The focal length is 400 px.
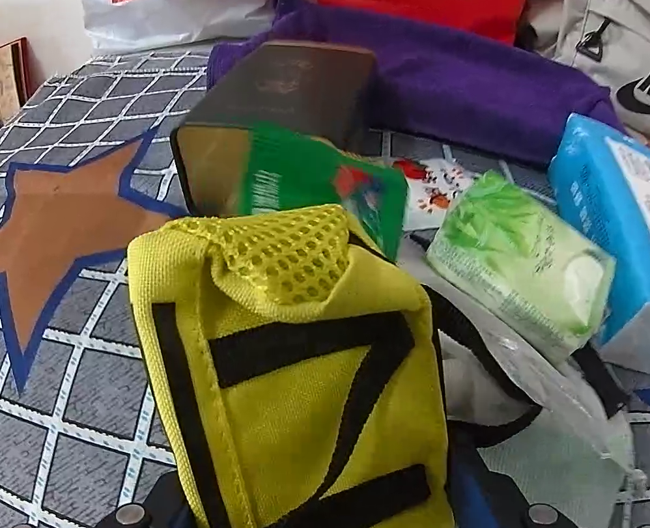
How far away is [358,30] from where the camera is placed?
1.264 feet

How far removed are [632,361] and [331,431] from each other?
0.570 ft

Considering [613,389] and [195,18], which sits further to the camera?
[195,18]

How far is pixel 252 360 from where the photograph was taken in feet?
0.27

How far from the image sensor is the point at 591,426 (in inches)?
4.63

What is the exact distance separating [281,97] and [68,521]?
0.20m

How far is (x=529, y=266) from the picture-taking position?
14.3 centimetres

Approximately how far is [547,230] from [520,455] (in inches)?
3.74

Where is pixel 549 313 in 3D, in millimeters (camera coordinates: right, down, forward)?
(84, 16, 133)

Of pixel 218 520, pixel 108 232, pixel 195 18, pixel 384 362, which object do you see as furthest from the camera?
pixel 195 18

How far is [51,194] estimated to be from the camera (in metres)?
0.22

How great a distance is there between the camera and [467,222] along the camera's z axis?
155mm

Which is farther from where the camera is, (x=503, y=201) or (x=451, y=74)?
(x=451, y=74)

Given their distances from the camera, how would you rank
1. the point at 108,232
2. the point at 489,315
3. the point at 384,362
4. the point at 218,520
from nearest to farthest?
1. the point at 218,520
2. the point at 384,362
3. the point at 489,315
4. the point at 108,232

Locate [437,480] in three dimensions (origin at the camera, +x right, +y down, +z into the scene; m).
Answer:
(0.031, 0.058, 0.095)

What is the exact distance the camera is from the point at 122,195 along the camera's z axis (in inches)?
8.62

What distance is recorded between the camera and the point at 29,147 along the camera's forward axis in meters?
0.26

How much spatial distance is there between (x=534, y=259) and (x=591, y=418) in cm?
6.8

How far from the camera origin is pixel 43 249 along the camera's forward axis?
0.19 meters

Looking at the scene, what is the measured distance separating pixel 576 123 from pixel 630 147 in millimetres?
42

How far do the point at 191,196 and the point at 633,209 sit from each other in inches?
8.95

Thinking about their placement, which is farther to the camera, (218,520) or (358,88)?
(358,88)

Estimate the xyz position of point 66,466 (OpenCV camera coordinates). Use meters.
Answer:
(-0.105, 0.075, 0.121)
